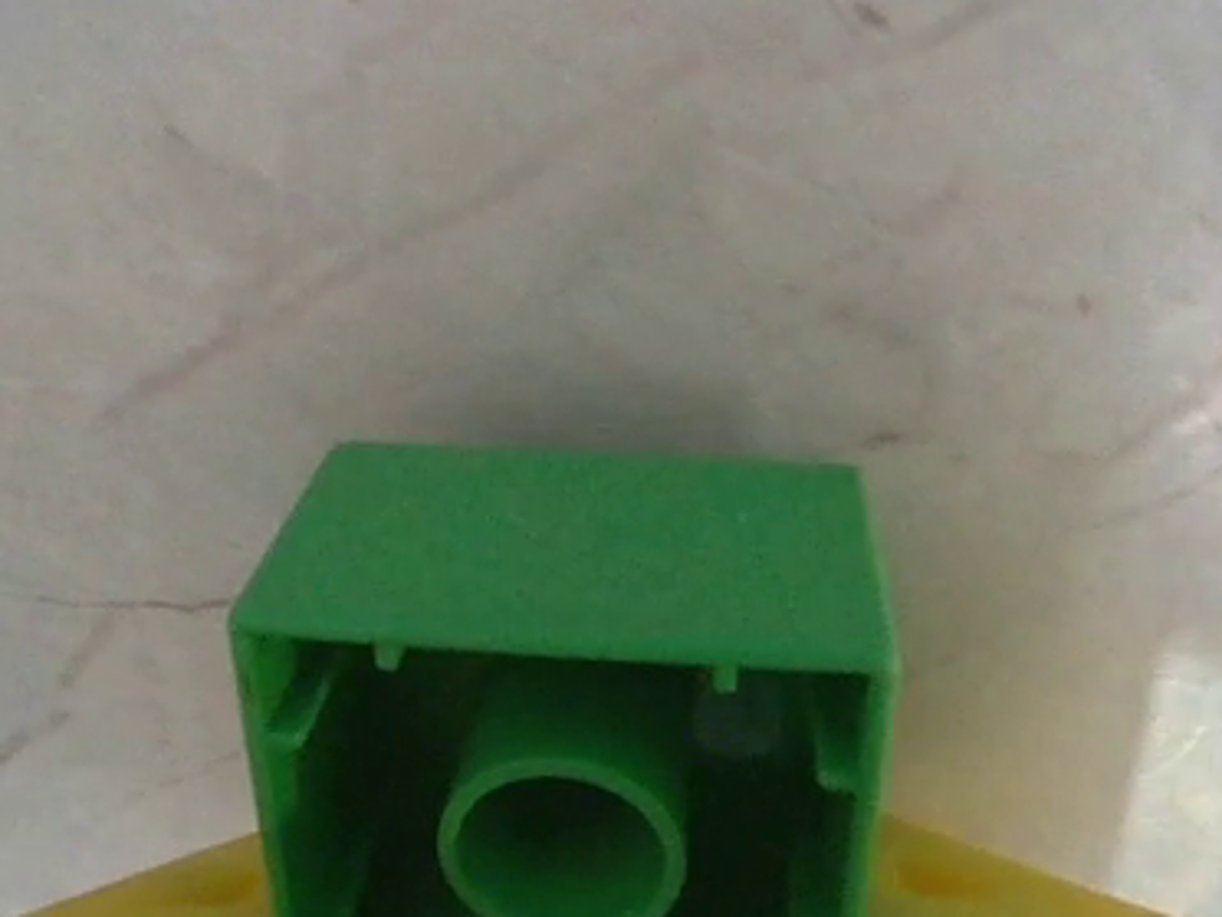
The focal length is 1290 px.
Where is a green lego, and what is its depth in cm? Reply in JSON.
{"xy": [566, 695], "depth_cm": 7.1}
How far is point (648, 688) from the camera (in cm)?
7.4
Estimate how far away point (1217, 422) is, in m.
0.078
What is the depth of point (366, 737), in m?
0.080
